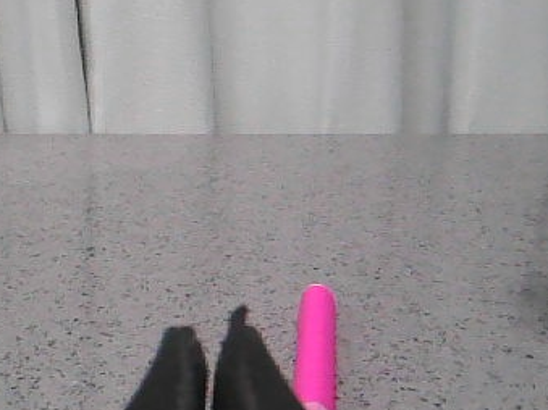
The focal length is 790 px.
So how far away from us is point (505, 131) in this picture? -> about 69.4cm
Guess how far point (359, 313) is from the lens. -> about 37.9cm
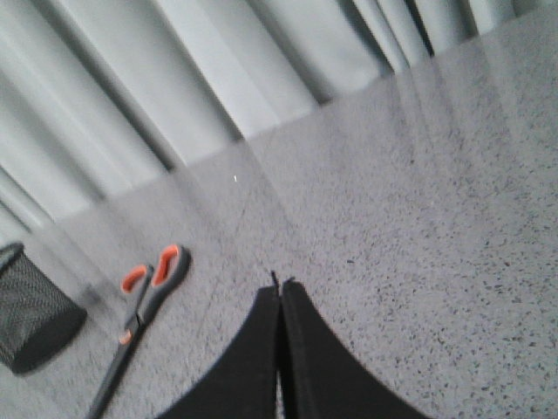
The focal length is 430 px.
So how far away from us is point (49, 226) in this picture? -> about 82.3cm
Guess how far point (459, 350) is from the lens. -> about 21.0cm
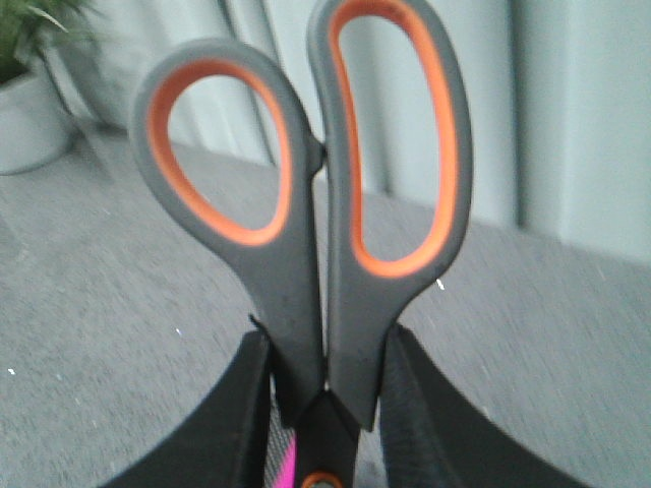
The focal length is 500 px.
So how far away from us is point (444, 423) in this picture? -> about 7.4cm
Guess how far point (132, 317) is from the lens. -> about 48.3cm
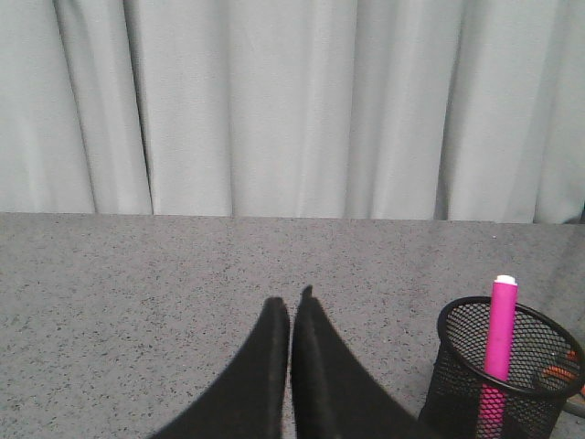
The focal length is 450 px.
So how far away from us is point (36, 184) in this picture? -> about 57.5cm
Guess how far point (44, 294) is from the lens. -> about 44.5cm
